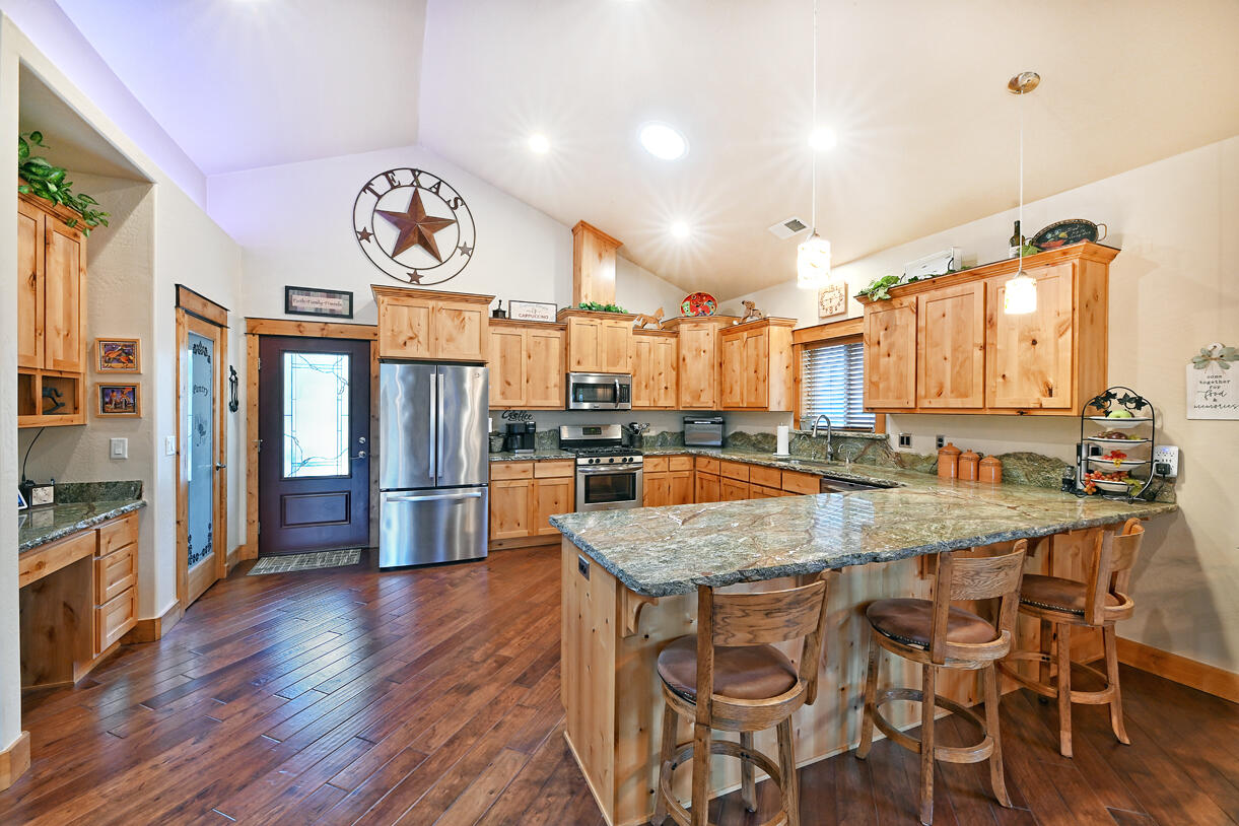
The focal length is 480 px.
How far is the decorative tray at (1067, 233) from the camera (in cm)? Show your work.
Edge pixels: (1029, 239), (1106, 227)
Physical size ≈ 46.4 cm
Apparent size = √((1106 - 1029)² + (239 - 227)²) = 78 px
Depth = focal length · physical size / apparent size = 480 · 46.4 / 78 = 285.5 cm
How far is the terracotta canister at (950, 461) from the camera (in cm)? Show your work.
Edge pixels: (950, 442), (946, 478)
Physical size ≈ 25.6 cm
Apparent size = √((950 - 946)² + (478 - 442)²) = 36 px
Depth = focal length · physical size / apparent size = 480 · 25.6 / 36 = 341.3 cm
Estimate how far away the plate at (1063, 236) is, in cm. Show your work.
Edge pixels: (1029, 240), (1107, 227)
Physical size ≈ 46.7 cm
Apparent size = √((1107 - 1029)² + (240 - 227)²) = 79 px
Depth = focal length · physical size / apparent size = 480 · 46.7 / 79 = 283.7 cm
